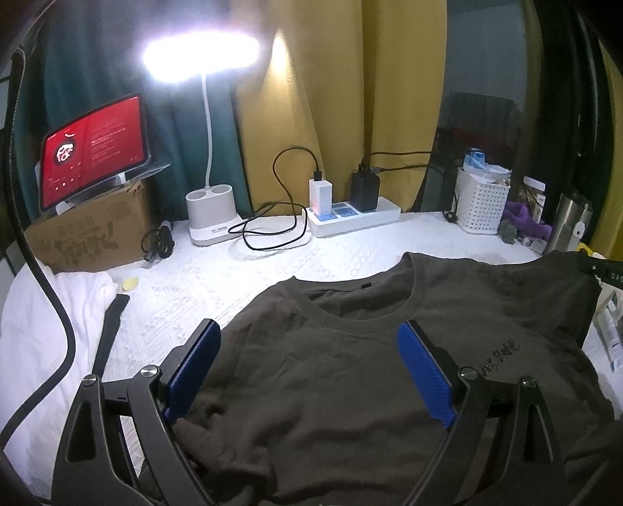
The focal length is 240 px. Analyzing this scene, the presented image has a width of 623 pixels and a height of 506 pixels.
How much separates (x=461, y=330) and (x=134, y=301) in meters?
0.42

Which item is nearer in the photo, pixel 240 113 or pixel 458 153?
pixel 240 113

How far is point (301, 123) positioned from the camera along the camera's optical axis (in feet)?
1.11

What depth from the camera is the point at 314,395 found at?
18.2 cm

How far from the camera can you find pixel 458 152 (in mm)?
375

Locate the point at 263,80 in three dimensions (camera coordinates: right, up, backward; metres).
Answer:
(-0.072, 0.272, -0.290)

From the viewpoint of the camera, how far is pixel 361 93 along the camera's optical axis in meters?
0.34

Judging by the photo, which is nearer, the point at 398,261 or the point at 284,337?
the point at 284,337

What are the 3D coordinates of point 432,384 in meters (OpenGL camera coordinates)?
(0.044, -0.046, -0.069)

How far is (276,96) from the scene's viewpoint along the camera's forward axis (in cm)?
30.6

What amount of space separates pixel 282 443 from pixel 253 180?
413mm

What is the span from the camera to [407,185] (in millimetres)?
440

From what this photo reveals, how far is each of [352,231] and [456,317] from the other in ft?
0.77

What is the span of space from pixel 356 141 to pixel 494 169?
0.28 metres

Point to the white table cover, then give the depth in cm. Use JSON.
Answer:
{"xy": [241, 273], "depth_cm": 32.5}

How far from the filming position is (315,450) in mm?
140

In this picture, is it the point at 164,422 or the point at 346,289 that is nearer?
the point at 164,422

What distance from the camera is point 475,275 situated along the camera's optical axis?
29.1 centimetres

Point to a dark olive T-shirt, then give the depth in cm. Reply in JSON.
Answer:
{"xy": [351, 370], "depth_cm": 20.3}
